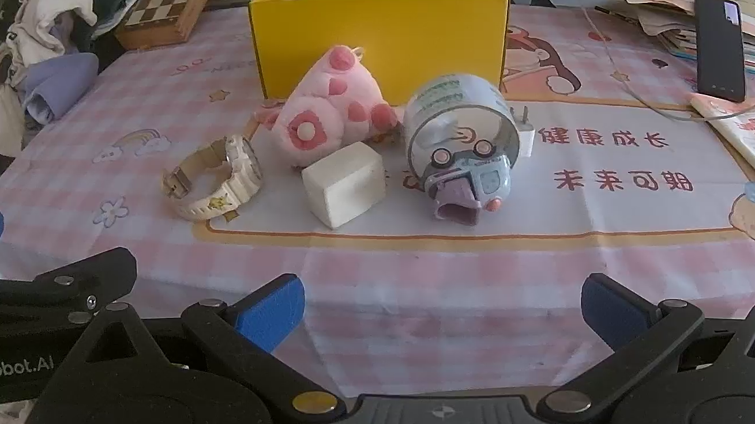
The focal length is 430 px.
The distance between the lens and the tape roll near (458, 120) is twenty-eight centimetres.
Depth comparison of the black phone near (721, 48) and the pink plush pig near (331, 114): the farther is the black phone.
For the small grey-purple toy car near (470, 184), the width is six centimetres.
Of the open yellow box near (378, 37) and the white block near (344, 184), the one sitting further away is the open yellow box.
